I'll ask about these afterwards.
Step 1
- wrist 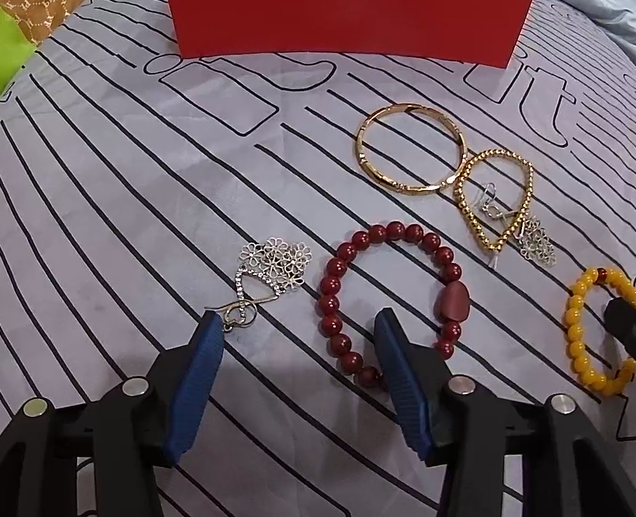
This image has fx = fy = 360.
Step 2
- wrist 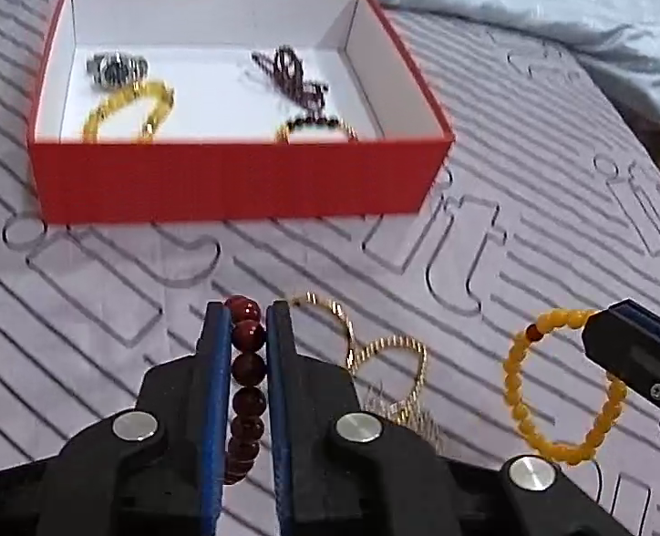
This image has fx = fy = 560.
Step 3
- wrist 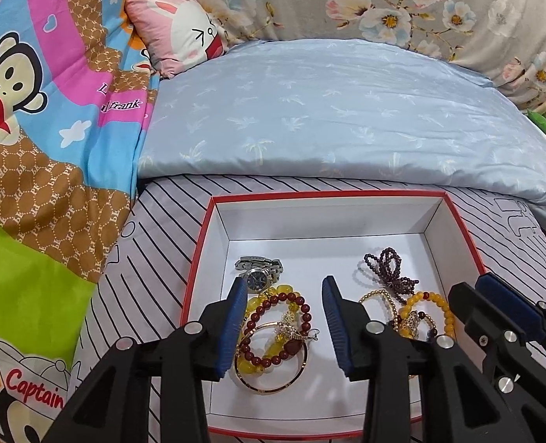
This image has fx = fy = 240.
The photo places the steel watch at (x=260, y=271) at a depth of 20.7 cm.
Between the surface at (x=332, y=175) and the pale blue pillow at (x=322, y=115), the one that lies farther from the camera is the pale blue pillow at (x=322, y=115).
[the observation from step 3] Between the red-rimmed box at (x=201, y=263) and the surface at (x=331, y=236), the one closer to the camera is the red-rimmed box at (x=201, y=263).
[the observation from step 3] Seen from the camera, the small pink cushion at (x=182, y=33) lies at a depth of 55.0 cm.
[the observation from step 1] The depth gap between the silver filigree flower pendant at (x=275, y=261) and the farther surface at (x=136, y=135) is 2.2 cm.
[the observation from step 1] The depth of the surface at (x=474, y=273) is 14.1 cm.
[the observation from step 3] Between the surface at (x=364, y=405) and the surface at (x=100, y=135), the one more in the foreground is the surface at (x=364, y=405).
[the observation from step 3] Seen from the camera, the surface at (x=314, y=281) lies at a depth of 21.6 cm.
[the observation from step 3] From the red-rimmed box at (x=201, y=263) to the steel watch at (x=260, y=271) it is 5.3 cm.
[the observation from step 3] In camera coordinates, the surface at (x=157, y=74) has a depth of 56.7 cm.
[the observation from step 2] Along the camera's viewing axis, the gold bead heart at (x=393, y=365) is 29.3 cm out.
